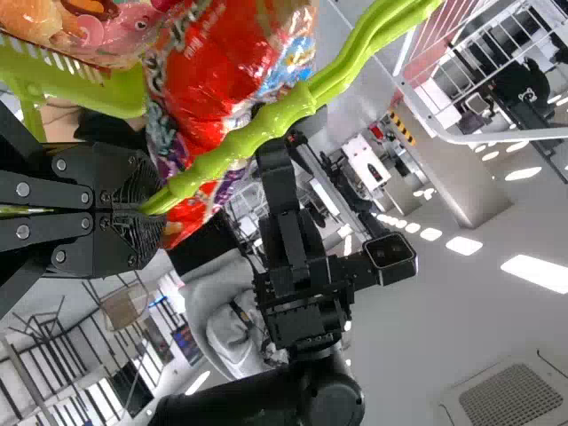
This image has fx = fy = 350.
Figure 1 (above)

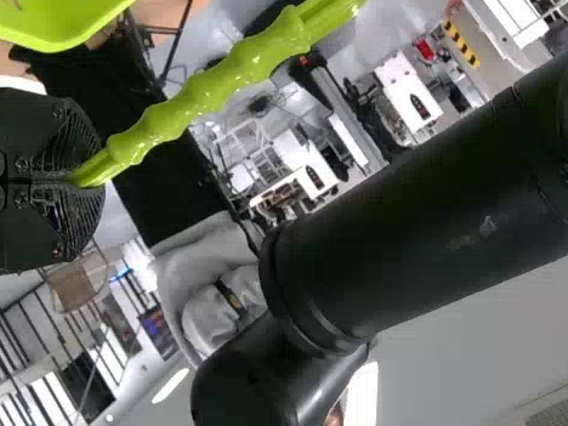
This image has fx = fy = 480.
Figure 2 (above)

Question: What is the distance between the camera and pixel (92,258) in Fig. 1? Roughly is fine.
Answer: ~153 mm

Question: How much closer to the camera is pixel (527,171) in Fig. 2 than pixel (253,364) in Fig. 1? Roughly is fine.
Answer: 1265 mm

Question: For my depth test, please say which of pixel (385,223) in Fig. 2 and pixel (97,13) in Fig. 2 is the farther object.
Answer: pixel (97,13) in Fig. 2

